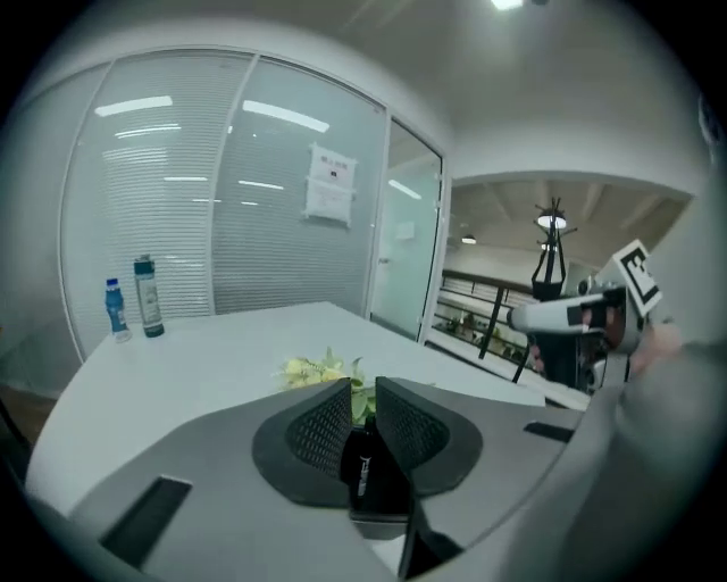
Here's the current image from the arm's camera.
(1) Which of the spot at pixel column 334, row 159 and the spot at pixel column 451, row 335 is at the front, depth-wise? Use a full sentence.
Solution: When the spot at pixel column 334, row 159 and the spot at pixel column 451, row 335 are compared by distance to the camera, the closer is the spot at pixel column 334, row 159.
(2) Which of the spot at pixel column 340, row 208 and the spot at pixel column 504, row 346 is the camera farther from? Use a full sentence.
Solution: Looking at the spot at pixel column 340, row 208 and the spot at pixel column 504, row 346, the one further back is the spot at pixel column 504, row 346.
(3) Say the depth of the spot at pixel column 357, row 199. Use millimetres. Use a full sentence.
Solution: The depth of the spot at pixel column 357, row 199 is 1167 millimeters.
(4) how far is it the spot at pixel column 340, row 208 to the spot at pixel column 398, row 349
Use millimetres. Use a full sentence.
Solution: The distance of the spot at pixel column 340, row 208 from the spot at pixel column 398, row 349 is about 993 millimeters.
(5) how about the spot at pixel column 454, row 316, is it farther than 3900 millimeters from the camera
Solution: No
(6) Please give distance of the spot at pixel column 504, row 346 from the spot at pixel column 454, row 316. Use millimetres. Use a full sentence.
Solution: The 3D distance between the spot at pixel column 504, row 346 and the spot at pixel column 454, row 316 comes to 775 millimeters.
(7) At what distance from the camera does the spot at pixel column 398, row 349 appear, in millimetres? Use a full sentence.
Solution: The camera sees the spot at pixel column 398, row 349 at a depth of 531 millimeters.
